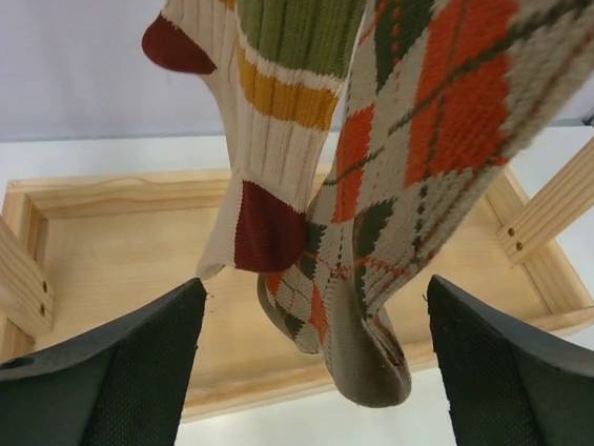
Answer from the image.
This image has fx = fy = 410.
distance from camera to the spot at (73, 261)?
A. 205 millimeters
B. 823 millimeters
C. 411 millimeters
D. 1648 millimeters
C
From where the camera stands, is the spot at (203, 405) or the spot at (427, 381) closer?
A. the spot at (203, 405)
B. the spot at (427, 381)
A
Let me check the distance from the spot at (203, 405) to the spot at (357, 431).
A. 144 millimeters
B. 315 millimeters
A
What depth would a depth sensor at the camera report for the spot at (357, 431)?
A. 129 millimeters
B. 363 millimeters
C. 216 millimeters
B
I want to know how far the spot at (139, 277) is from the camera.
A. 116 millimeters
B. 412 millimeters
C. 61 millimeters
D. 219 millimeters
B
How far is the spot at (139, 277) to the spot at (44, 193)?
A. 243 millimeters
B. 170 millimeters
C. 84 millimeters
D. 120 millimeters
D
